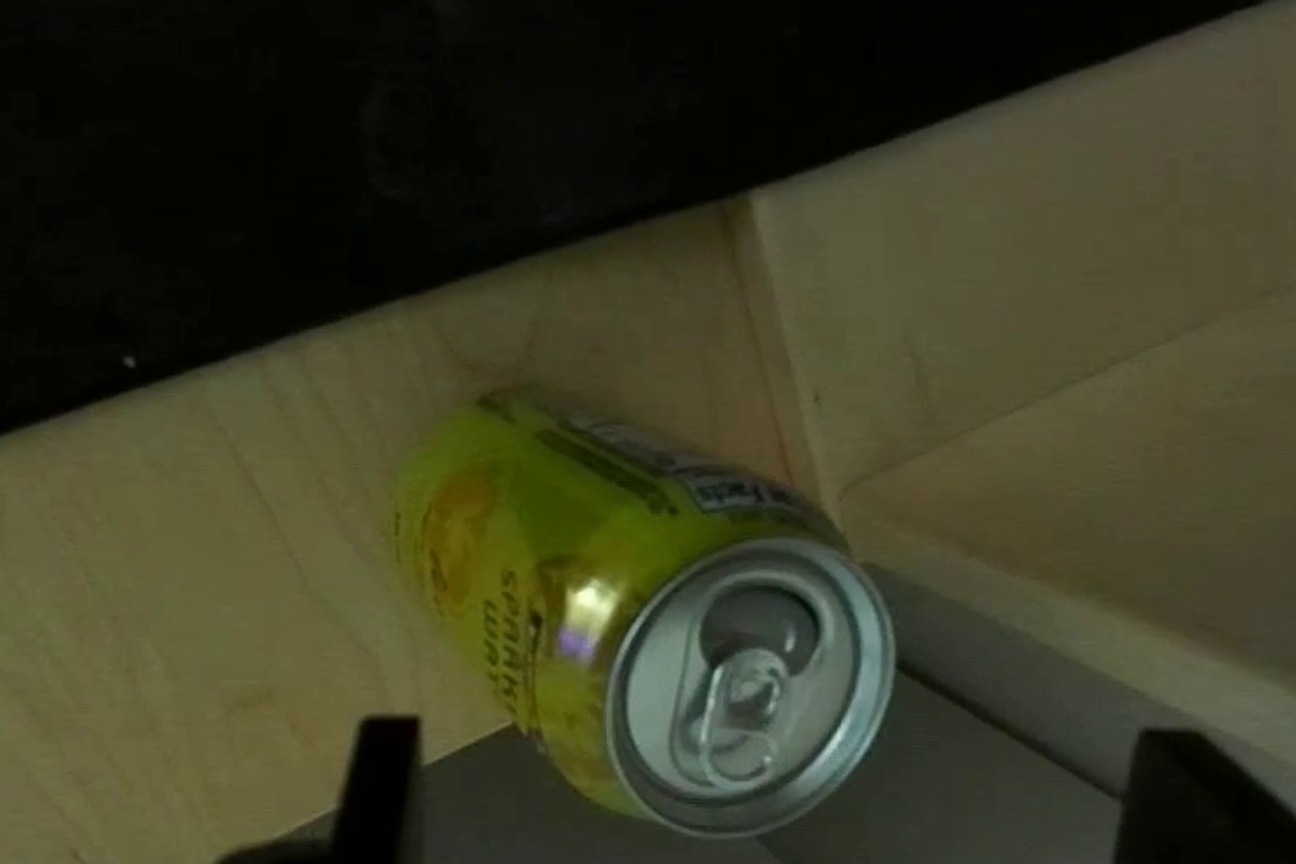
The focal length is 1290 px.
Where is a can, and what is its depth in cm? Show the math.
Location: (651, 593)
Endpoints: (513, 721), (772, 481)
Span in the image = √((772 - 513)² + (721 - 481)²) = 353 px
True span ≈ 6.4 cm
Distance = focal length · true span / span in the image = 1290 · 6.4 / 353 = 23.4 cm
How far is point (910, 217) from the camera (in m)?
0.319
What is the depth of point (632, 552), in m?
0.217
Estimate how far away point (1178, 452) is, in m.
0.307
